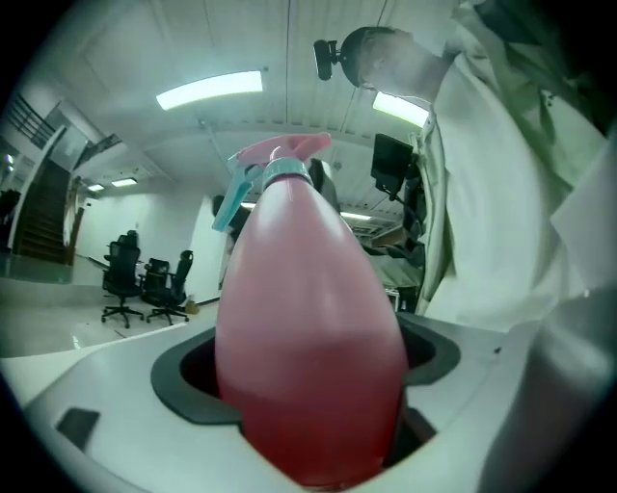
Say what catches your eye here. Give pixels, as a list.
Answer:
- teal collar (286, 169)

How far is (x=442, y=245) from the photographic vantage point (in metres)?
0.161

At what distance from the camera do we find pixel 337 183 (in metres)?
2.553

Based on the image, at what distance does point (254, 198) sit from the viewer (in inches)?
126.84
